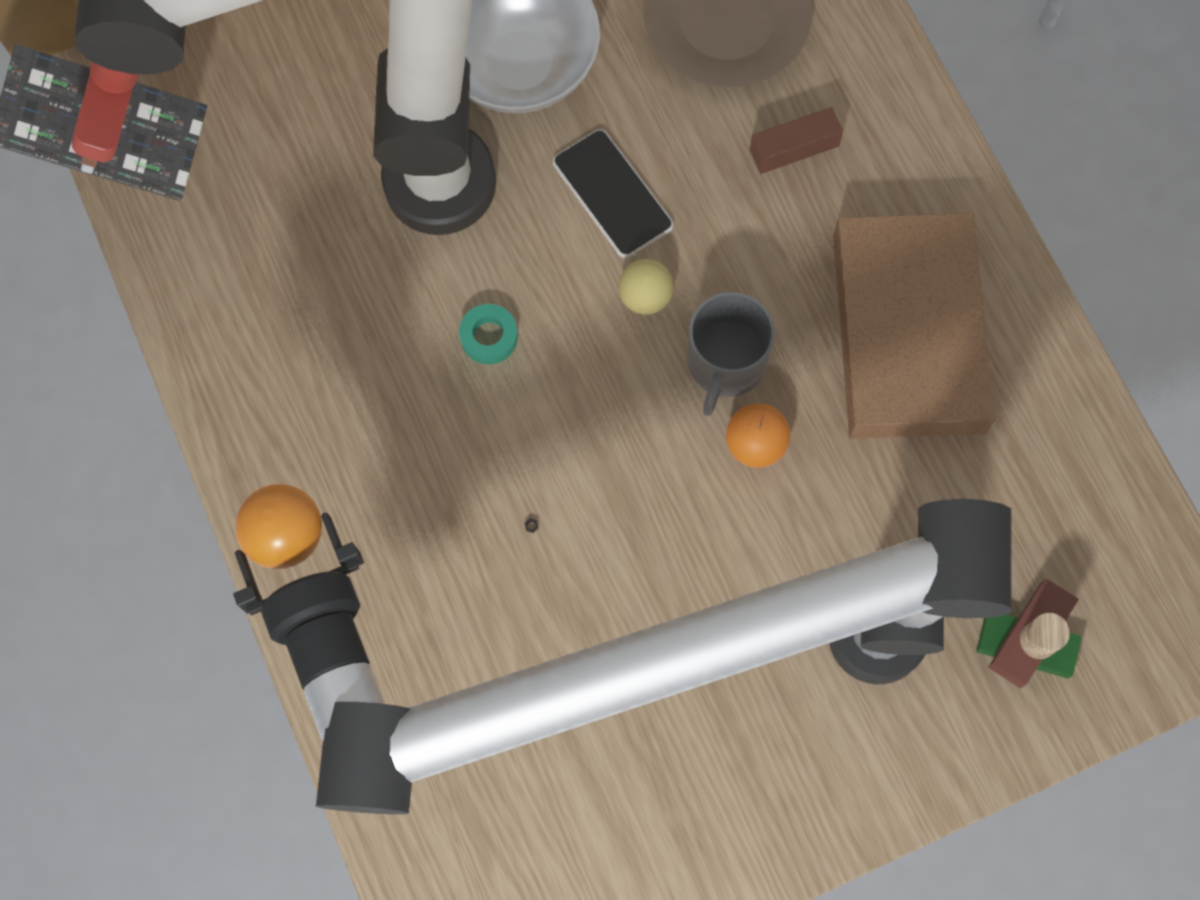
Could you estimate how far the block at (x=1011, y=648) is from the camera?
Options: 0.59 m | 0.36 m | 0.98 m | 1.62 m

1.62 m

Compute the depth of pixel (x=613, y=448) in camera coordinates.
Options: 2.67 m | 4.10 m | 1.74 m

1.74 m

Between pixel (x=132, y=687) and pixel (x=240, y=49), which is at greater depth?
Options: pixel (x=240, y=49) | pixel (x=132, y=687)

pixel (x=132, y=687)

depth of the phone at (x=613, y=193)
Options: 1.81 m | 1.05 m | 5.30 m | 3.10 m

1.81 m

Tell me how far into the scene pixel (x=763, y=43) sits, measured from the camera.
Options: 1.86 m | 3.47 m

1.86 m

